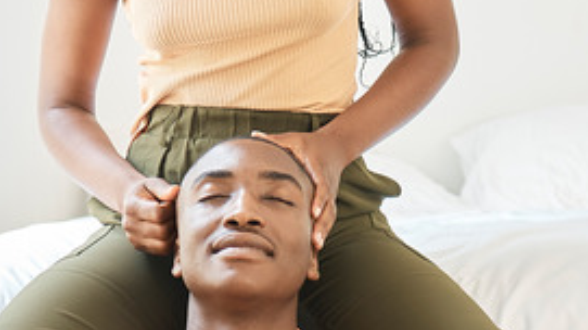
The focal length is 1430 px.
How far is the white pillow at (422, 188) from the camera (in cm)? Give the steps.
Edge pixels: (369, 155), (454, 215)
Physical span ≈ 22.6 cm
Apparent span = sqrt((454 - 369)^2 + (215 - 155)^2) = 104 px
Depth = focal length * physical span / apparent span = 1430 * 22.6 / 104 = 310.8 cm
